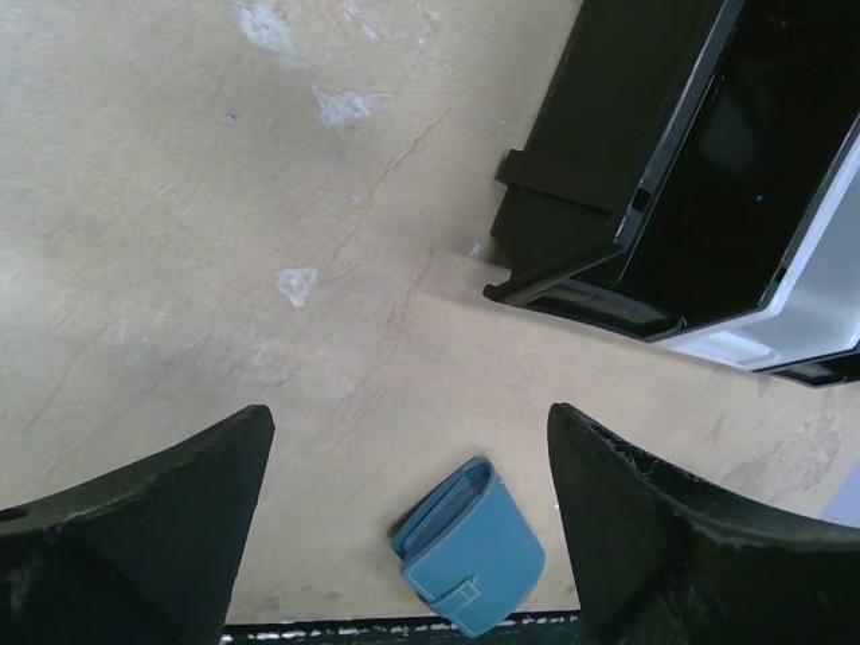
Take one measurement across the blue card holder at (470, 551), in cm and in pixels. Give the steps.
Physical span ≈ 7.4 cm
Edges: (418, 594), (519, 513)
Apparent span = √((519 − 418)² + (594 − 513)²) = 129 px
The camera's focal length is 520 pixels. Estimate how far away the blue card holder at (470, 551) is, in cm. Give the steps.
Distance = focal length × physical span ÷ apparent span = 520 × 7.4 ÷ 129 = 29.8 cm
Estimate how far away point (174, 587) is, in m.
0.091
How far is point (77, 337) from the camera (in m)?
0.180
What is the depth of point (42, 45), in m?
0.147
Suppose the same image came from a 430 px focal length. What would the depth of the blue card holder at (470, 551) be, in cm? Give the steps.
Distance = focal length × physical span ÷ apparent span = 430 × 7.4 ÷ 129 = 24.7 cm
